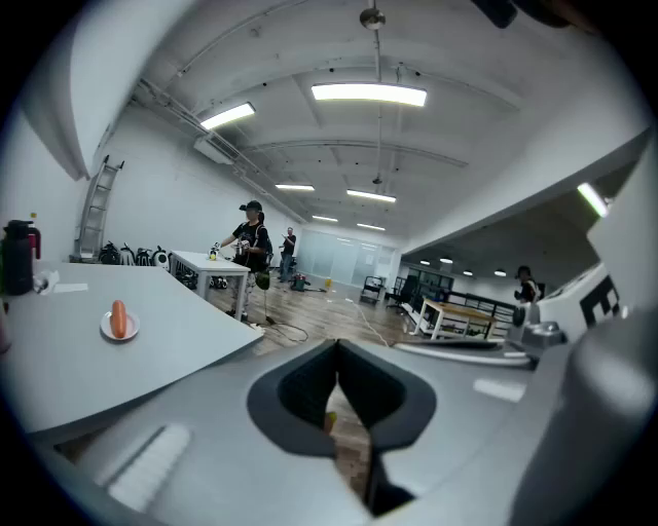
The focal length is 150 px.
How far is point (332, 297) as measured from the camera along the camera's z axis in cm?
412.4

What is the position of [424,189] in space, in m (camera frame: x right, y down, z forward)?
(2.566, -2.057, 3.719)

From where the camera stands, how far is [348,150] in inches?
120.81

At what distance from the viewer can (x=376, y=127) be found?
2.098 meters

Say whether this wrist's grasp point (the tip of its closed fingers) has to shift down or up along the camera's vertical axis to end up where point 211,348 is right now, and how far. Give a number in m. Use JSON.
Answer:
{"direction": "down", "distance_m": 0.190}

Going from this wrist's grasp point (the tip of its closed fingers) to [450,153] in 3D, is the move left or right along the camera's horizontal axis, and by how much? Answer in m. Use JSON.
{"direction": "right", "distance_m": 2.173}

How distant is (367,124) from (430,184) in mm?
2371

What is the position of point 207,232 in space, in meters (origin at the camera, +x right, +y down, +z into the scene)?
(-3.160, -0.778, 3.292)

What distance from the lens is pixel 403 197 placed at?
14.715ft

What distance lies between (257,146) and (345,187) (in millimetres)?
2926

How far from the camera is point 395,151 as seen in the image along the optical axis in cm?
245.6

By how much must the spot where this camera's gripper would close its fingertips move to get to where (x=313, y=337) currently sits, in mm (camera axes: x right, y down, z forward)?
(-244, 889, 1739)

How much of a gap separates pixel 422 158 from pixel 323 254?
4.169m

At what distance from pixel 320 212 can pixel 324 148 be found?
282.4cm

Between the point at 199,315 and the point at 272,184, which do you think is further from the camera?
the point at 272,184

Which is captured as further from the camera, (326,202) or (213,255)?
(326,202)

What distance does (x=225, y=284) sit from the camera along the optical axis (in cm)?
262.2

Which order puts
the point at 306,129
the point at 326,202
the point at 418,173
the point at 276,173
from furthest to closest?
1. the point at 326,202
2. the point at 276,173
3. the point at 418,173
4. the point at 306,129

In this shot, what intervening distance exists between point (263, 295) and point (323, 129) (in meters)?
3.408

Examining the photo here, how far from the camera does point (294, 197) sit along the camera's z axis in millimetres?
5806

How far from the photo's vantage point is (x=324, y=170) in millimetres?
4035

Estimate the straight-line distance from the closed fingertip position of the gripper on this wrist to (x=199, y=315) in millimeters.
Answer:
634

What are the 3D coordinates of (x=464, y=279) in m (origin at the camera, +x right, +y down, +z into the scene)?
(4.872, 0.616, 4.696)

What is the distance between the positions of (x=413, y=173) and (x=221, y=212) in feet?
16.519

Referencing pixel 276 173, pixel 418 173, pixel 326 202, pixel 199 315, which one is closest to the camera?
pixel 199 315

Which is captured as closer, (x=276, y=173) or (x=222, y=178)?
(x=222, y=178)

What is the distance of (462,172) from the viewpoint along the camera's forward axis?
7.745ft
